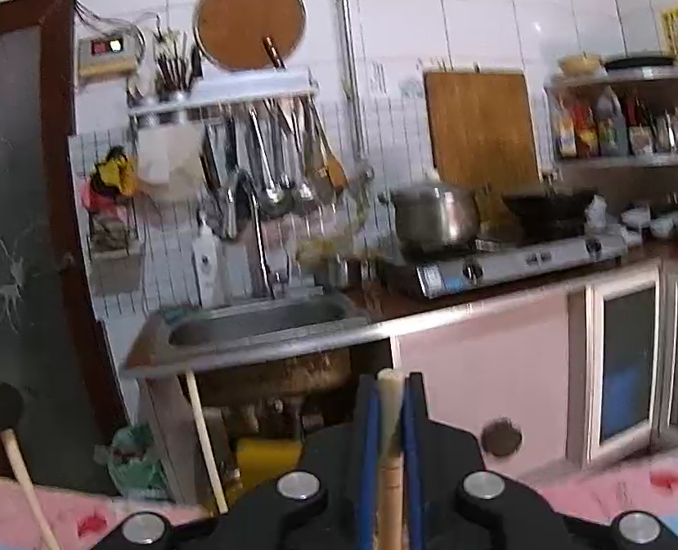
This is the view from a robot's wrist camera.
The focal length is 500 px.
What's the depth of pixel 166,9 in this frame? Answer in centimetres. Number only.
142
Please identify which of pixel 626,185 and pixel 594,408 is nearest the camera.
pixel 594,408
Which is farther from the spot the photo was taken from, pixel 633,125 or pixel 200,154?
pixel 633,125
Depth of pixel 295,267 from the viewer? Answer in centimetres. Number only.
159
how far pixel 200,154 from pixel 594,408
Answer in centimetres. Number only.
139
